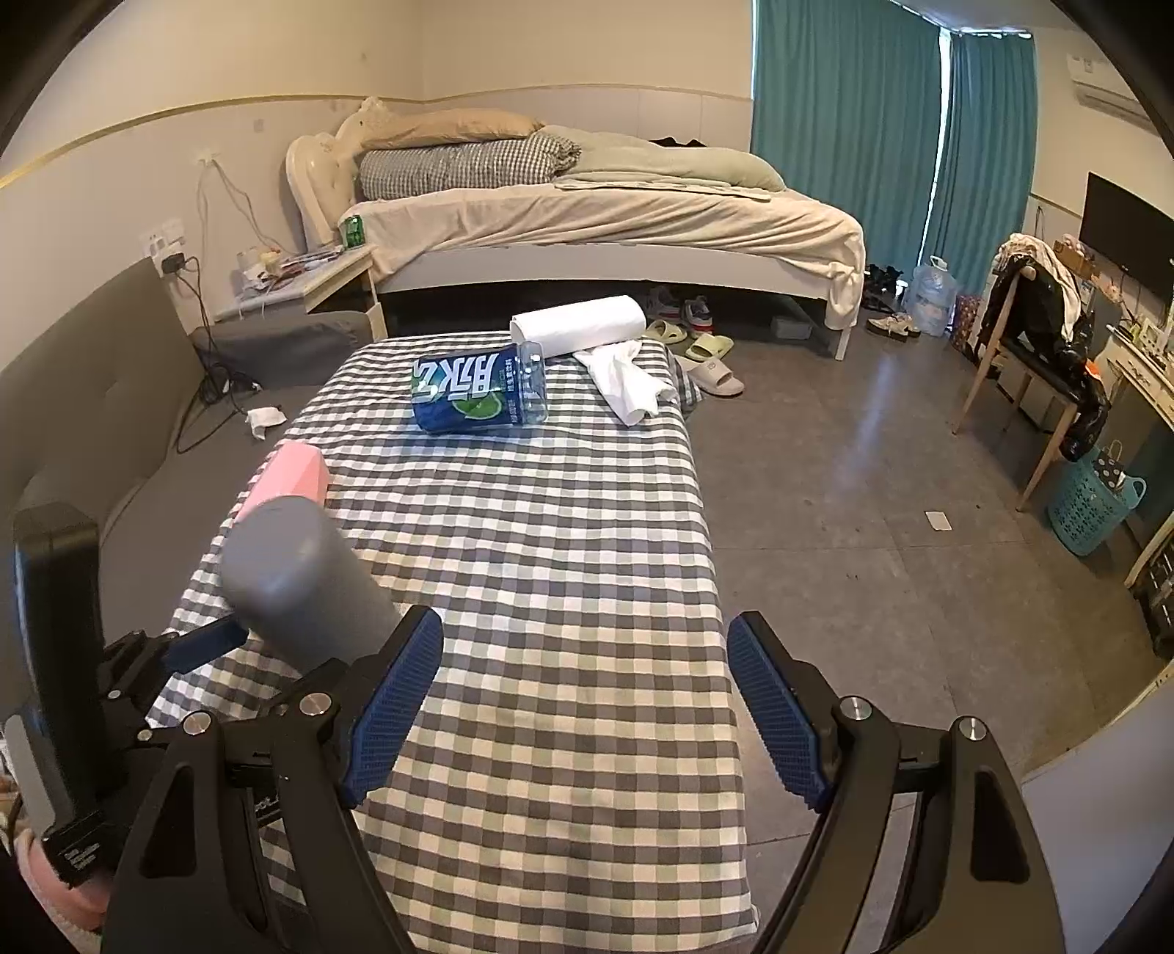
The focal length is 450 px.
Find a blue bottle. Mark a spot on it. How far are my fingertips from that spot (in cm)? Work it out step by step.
Where the fingertips would meet: at (590, 617), depth ≈ 12.9 cm
Blue bottle: at (462, 392), depth ≈ 34.3 cm
Ahead = object depth - fingertip depth = 34.3 - 12.9 = 21.4 cm
Right of the fingertips ≈ -9.9 cm
Down from the fingertips ≈ -11.6 cm
Total distance = sqrt(ahead^2 + right^2 + down^2) = sqrt(21.4^2 + (-9.9)^2 + (-11.6)^2) = 26.3 cm
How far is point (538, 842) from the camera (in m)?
0.162
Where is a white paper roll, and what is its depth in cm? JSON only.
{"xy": [580, 326], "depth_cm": 45.5}
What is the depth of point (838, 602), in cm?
83.0
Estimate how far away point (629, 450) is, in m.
0.362
